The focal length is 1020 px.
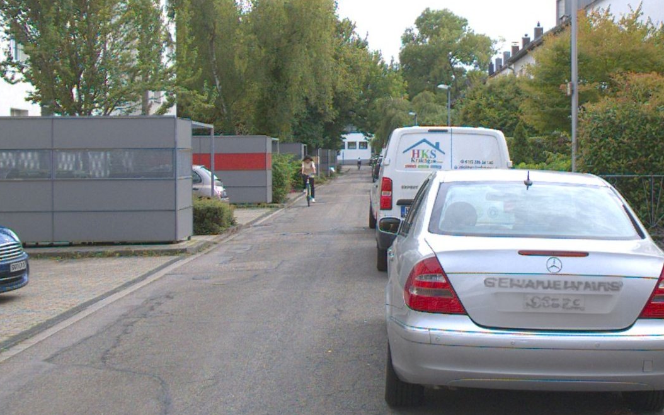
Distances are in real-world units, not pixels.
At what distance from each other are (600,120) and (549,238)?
9.85 metres

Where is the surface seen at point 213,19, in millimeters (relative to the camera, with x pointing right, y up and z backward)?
(-5677, 8597, -49177)

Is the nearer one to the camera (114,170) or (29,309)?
(29,309)

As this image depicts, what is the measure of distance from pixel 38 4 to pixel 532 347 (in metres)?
20.7

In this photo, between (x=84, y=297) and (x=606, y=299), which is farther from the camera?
(x=84, y=297)

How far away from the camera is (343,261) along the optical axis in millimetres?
15443

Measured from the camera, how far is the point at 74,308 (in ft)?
38.0

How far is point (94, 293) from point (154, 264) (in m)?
3.61

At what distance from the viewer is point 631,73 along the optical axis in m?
17.1

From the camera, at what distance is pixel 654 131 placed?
14736 mm

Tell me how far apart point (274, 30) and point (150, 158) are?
96.7 ft

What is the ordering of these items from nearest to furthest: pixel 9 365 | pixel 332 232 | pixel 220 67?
pixel 9 365, pixel 332 232, pixel 220 67

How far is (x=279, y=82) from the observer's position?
51.2 metres

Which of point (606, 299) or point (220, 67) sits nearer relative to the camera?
point (606, 299)

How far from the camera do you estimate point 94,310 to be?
11320mm

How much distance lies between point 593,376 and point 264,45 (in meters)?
44.5

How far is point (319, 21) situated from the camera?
158ft

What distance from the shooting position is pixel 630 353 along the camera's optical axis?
5306 mm

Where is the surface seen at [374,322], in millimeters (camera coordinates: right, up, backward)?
(409, -1041, -9795)

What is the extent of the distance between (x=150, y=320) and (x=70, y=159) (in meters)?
9.57

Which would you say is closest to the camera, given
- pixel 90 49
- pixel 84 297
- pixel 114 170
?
pixel 84 297

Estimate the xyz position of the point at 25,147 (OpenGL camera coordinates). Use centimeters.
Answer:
(-560, 106, -1925)

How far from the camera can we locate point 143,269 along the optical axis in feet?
52.4
